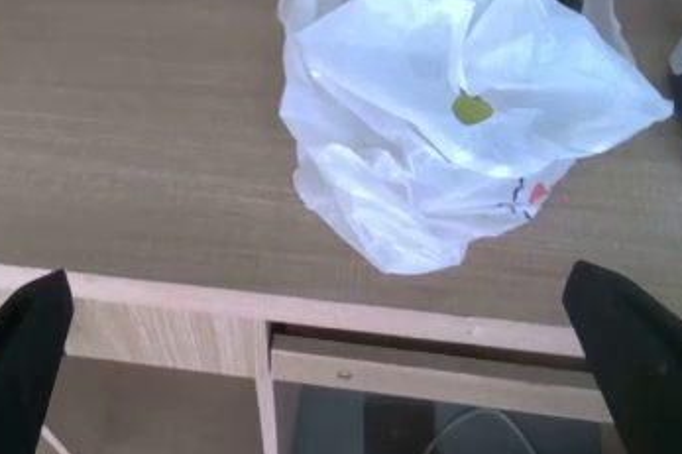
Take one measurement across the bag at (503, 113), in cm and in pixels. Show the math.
True span ≈ 19.1 cm
Edges: (282, 113), (669, 113)
Span in the image = 669 - 282 = 387 px
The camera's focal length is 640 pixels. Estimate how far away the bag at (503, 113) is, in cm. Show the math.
Depth = focal length * true span / span in the image = 640 * 19.1 / 387 = 31.6 cm
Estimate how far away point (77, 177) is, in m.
0.410
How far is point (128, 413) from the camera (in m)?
0.937
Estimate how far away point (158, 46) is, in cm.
47.7
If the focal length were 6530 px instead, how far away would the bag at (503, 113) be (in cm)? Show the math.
Depth = focal length * true span / span in the image = 6530 * 19.1 / 387 = 322.3 cm
